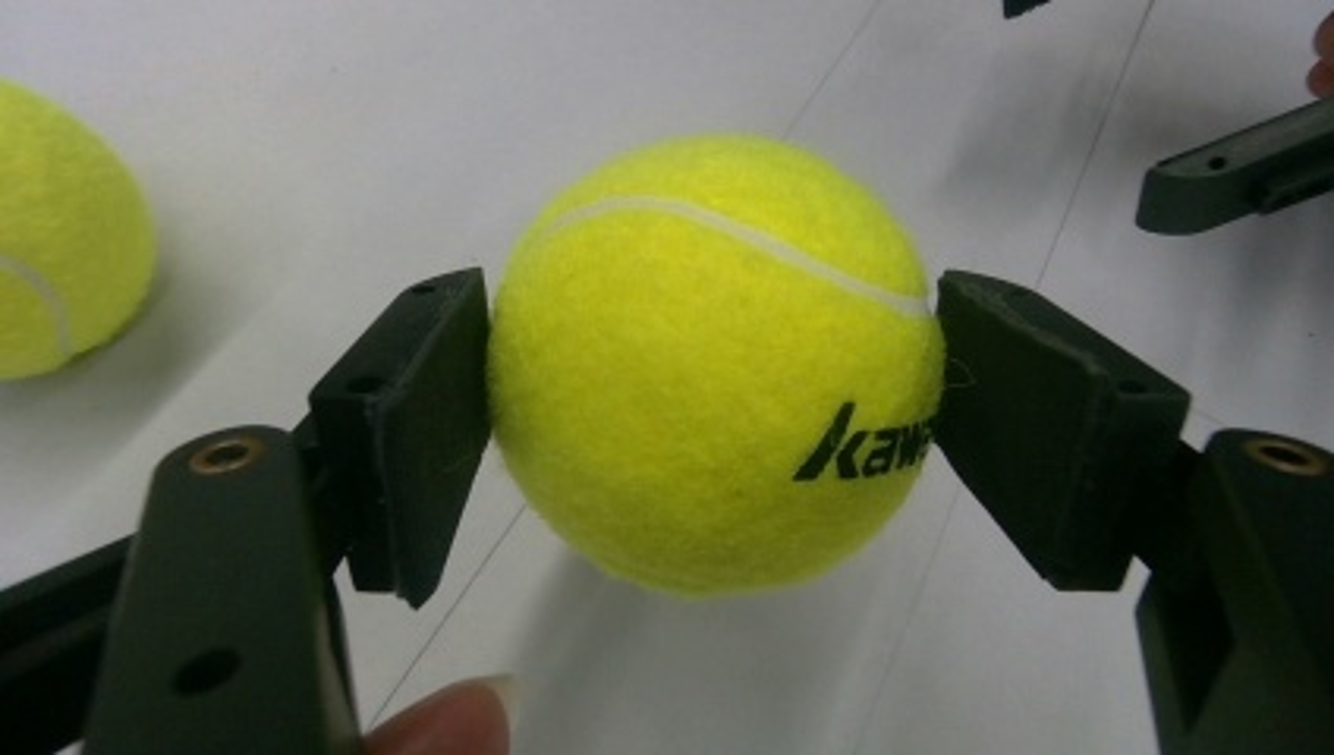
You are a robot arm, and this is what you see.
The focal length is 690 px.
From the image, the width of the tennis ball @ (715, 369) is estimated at 0.054 meters.
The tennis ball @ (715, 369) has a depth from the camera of 0.066 meters.
